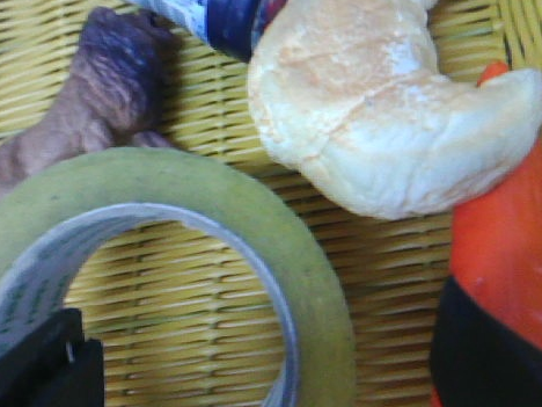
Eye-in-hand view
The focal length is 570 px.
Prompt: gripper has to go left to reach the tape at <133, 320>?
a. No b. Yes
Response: b

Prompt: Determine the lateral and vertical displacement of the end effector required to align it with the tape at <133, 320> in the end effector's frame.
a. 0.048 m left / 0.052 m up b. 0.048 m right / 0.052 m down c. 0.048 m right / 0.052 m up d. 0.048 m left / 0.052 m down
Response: d

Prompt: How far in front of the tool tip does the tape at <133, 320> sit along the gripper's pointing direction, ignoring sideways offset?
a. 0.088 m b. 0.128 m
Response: a

